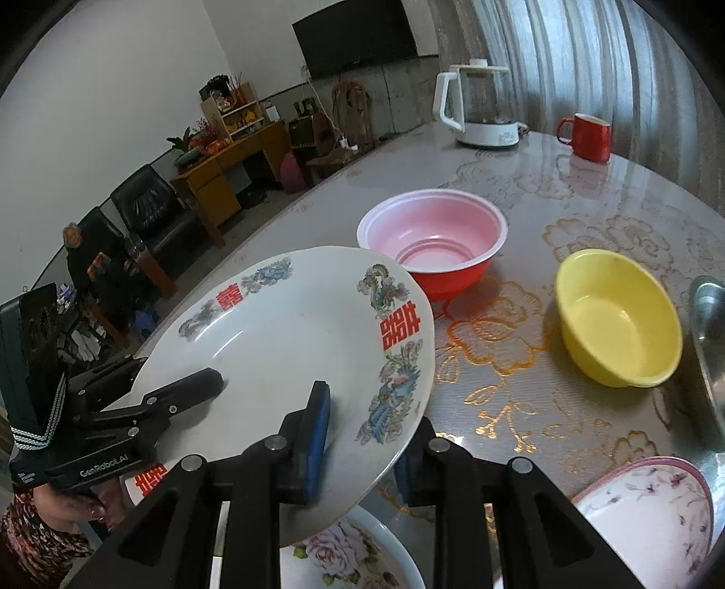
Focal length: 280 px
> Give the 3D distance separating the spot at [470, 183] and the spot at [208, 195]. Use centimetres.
248.9
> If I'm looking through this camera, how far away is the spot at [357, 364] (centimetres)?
13.8
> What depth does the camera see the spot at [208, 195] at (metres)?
2.098
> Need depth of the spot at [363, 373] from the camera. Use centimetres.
13.0
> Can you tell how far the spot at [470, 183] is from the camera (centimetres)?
33.0
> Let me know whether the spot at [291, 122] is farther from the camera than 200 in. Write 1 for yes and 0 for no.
0
